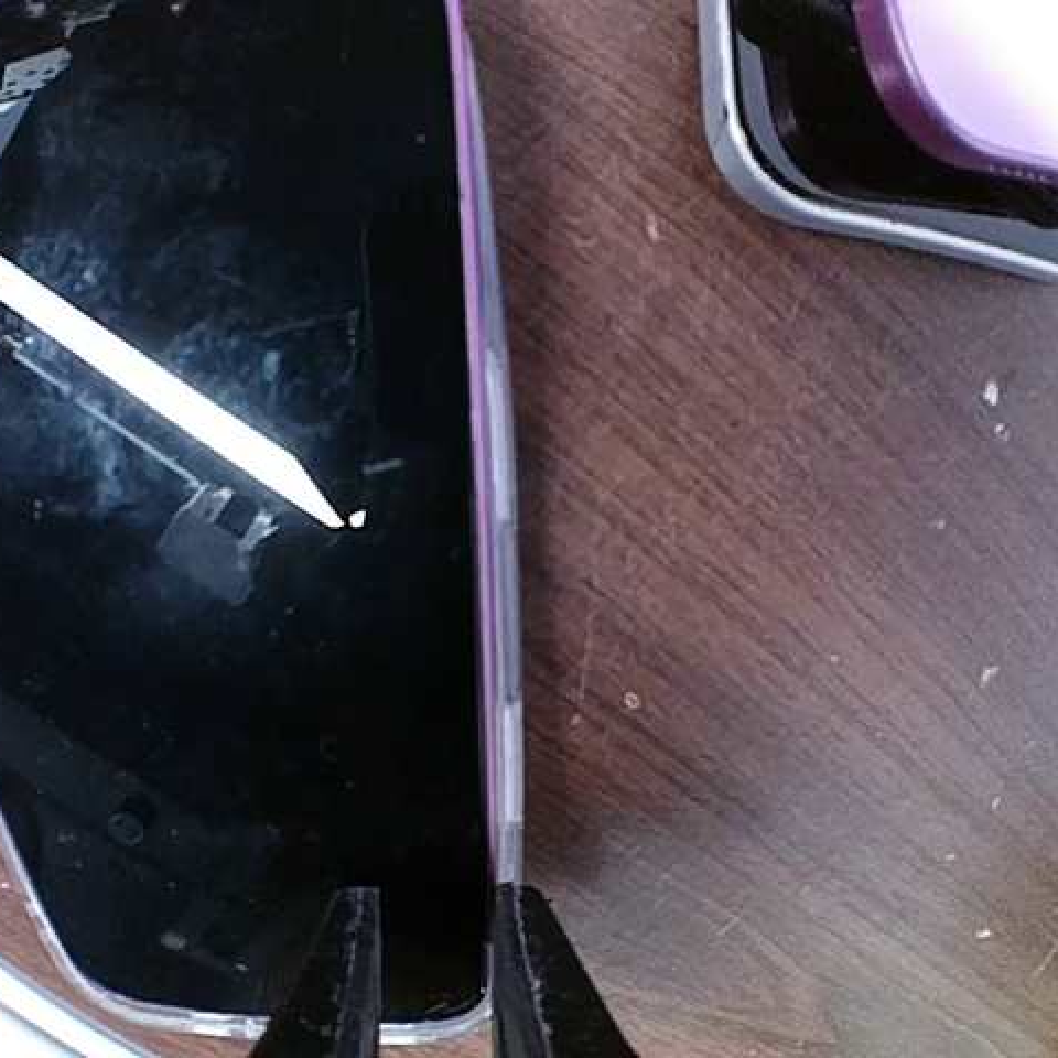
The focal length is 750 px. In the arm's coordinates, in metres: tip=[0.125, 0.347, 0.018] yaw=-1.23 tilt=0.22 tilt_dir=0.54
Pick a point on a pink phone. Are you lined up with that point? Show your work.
Pink phone: at (1006, 87)
Where the gripper would land: (448, 924)
Offset right in the image ≈ 0.062 m
Offset up in the image ≈ 0.105 m
Image right, in the arm's axes = (cos(yaw), sin(yaw)) = (cos(-1.23), sin(-1.23)) = (0.334, -0.942)
Image up, in the arm's axes = (-sin(yaw), cos(yaw)) = (0.942, 0.334)
Move = offset right × image right + offset up × image up = 0.062 × (0.334, -0.942) + 0.105 × (0.942, 0.334) = (0.120, -0.023) m
New position = tip + move = (0.125, 0.347) + (0.120, -0.023) = (0.245, 0.324) m
Length of the move = √(0.120² + (-0.023)²) = 0.122 m
Lined up (within 0.02 m)? 0.122 ≥ 0.02, so no
